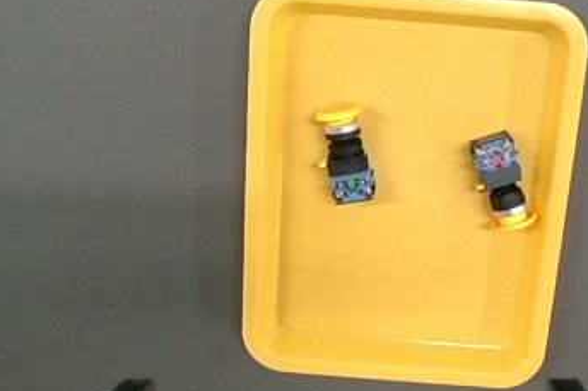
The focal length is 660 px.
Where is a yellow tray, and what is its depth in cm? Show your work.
Position in the image: (399, 285)
Edge pixels: (247, 173), (566, 199)
Span in the image = sqrt((566 - 247)^2 + (199 - 173)^2) = 320 px
Physical span ≈ 26.1 cm
Distance = focal length * physical span / span in the image = 660 * 26.1 / 320 = 53.8 cm
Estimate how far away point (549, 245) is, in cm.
55.2
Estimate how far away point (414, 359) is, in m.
0.592
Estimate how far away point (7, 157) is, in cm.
57.6
